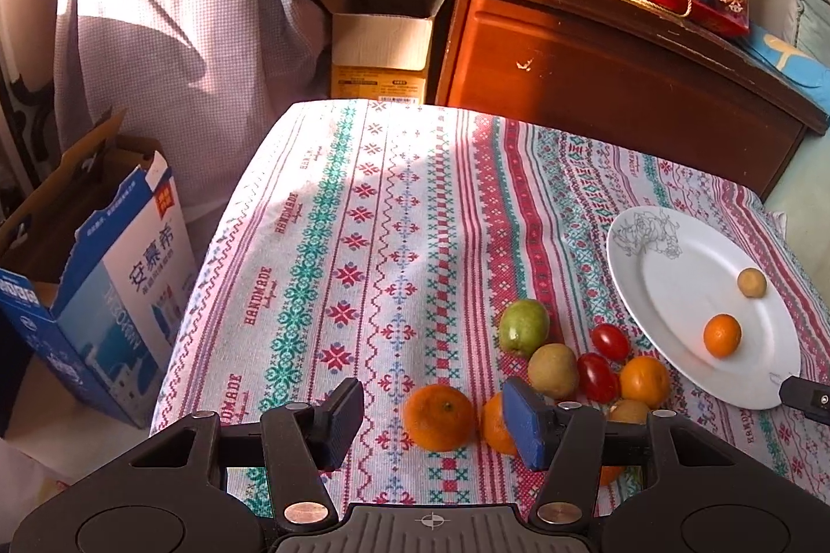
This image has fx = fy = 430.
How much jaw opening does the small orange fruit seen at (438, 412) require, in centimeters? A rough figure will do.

3 cm

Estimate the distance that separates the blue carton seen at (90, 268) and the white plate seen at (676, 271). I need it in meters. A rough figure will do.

0.52 m

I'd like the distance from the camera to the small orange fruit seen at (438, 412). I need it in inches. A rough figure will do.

7 in

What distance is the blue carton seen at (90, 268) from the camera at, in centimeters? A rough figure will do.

31 cm

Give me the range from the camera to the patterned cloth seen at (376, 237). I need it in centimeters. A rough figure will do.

28 cm

